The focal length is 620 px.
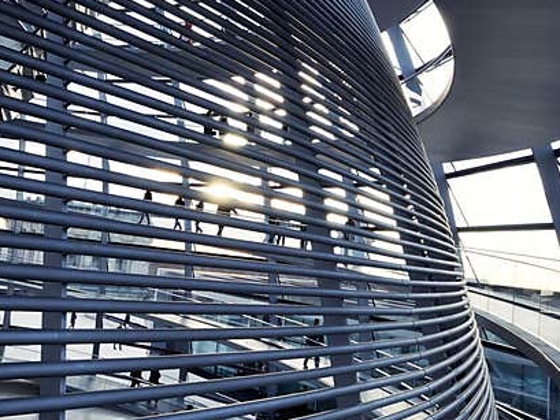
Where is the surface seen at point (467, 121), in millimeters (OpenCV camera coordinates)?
(3491, -1685, 12113)

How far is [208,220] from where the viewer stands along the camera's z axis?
1465 millimetres

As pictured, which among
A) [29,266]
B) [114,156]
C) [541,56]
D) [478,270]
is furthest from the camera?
[478,270]

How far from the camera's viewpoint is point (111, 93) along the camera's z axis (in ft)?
5.00

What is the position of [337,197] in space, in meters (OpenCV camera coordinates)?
(0.20, -0.05, 2.28)

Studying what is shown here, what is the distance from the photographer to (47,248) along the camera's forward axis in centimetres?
126

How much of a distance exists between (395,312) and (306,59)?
1.07 metres

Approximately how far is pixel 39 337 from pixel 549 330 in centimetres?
1098

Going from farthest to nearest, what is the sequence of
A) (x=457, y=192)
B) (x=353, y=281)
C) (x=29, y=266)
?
1. (x=457, y=192)
2. (x=353, y=281)
3. (x=29, y=266)

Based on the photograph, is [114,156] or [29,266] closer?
[29,266]

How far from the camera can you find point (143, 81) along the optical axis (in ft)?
5.53

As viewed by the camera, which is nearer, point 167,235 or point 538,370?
point 167,235

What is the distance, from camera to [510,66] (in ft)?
28.3

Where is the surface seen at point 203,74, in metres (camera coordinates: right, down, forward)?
(-0.24, -0.42, 1.93)

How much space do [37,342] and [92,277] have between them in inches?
7.2

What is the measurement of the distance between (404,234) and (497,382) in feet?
51.0

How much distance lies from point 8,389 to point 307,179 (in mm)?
5741

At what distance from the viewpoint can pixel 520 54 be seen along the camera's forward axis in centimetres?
813

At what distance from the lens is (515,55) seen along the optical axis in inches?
323

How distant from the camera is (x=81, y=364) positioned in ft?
3.99

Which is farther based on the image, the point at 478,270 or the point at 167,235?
the point at 478,270

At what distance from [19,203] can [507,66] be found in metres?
8.42

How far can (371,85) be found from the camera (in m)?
3.24
